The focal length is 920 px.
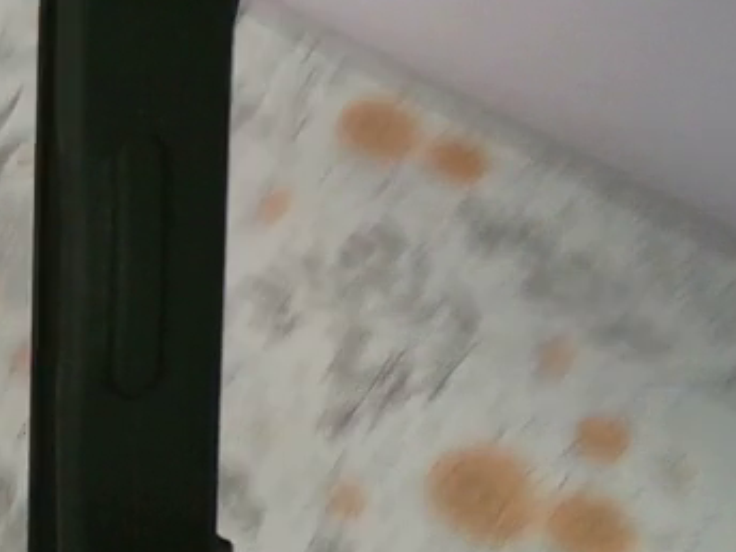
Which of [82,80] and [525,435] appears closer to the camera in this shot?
[82,80]

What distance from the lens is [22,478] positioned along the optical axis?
347mm

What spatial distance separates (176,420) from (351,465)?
1.029 ft

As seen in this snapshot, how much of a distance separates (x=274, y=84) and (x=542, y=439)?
212 mm

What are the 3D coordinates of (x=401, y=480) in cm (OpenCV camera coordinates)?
(1.1, 8.0, 36.8)

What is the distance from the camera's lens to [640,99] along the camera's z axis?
1.368 ft

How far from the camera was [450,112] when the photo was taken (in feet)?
1.521

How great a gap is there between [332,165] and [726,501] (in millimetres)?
212

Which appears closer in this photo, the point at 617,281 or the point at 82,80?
the point at 82,80

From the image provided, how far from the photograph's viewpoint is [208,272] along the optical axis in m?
0.060

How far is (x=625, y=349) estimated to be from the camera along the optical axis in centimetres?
40.9

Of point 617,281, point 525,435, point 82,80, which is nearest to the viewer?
point 82,80

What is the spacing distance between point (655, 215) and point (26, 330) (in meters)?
0.284

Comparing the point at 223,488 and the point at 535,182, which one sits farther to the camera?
the point at 535,182

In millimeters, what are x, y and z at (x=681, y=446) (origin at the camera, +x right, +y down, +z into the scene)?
(118, 67, 389)

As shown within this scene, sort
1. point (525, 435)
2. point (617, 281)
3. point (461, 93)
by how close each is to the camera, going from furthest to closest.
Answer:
point (461, 93), point (617, 281), point (525, 435)

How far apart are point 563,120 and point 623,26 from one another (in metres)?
0.063

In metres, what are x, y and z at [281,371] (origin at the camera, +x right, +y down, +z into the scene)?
(-0.037, 0.040, 0.384)

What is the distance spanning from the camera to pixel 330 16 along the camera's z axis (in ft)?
1.565

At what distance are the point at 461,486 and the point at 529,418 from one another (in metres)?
0.041

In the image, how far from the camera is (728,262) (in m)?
0.436

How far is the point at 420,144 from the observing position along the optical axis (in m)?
0.451

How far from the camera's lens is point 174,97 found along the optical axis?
2.26 inches
